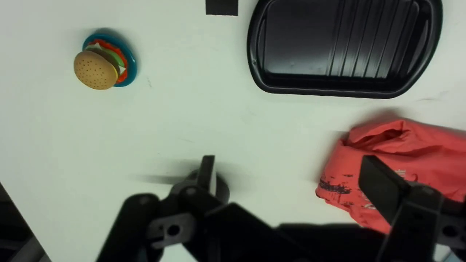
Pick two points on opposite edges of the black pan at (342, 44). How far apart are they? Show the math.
Actual span ≈ 26.2 cm
Edge pixels: (247, 49), (435, 49)
Span in pixels = 435 - 247 = 188 px
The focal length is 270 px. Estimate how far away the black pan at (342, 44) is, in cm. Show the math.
Distance from the camera = focal length × actual span / span in pixels = 270 × 26.2 / 188 = 37.6 cm
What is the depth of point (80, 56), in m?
0.415
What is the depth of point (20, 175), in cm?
70.0
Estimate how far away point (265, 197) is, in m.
0.615
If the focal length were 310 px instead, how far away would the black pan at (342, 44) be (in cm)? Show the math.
Distance from the camera = focal length × actual span / span in pixels = 310 × 26.2 / 188 = 43.2 cm
